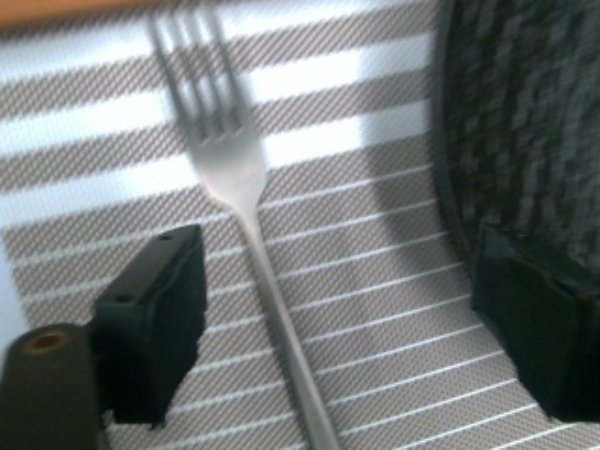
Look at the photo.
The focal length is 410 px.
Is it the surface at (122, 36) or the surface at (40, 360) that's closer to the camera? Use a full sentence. From the camera's viewpoint, the closer of the surface at (122, 36) and the surface at (40, 360) is the surface at (40, 360).
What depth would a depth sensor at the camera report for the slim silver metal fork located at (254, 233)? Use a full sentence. The camera sees the slim silver metal fork located at (254, 233) at a depth of 14.3 cm.
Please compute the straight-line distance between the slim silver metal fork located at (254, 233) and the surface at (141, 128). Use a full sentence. The distance from the slim silver metal fork located at (254, 233) to the surface at (141, 128) is 5.1 cm.
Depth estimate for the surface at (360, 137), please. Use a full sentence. Looking through the camera, the surface at (360, 137) is about 14.5 cm away.
